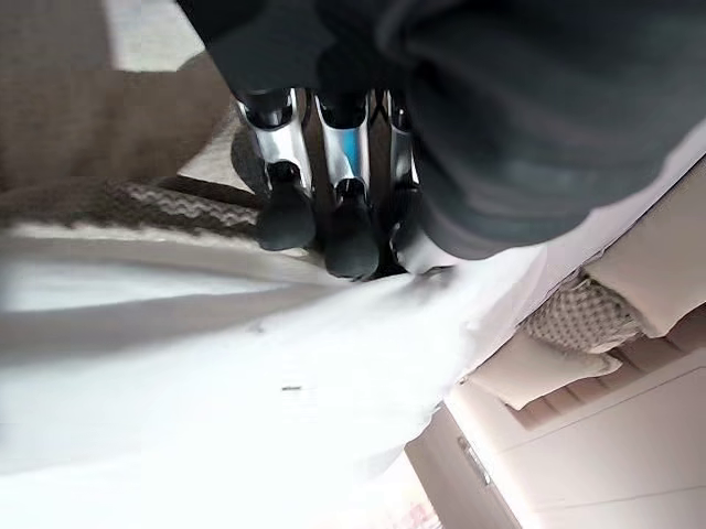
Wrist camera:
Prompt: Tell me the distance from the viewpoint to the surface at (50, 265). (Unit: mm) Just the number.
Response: 124

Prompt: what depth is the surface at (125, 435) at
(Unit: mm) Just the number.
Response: 158

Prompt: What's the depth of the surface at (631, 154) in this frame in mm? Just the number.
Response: 76

